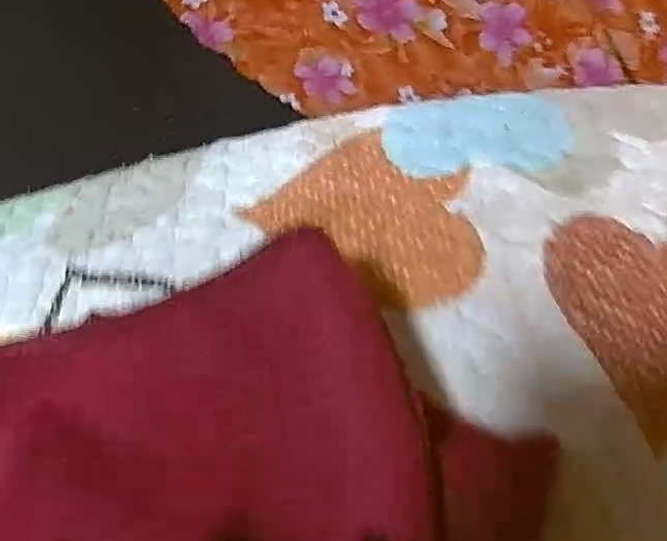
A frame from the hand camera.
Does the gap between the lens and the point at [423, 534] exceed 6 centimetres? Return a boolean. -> True
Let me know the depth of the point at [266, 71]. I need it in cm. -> 32.0 centimetres.
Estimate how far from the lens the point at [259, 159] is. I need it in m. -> It's 0.314 metres away.
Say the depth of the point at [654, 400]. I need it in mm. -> It's roughly 185 millimetres from the lens.
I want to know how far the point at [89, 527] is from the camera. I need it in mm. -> The point at [89, 527] sits about 164 millimetres away.
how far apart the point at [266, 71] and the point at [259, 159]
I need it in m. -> About 0.050 metres apart.
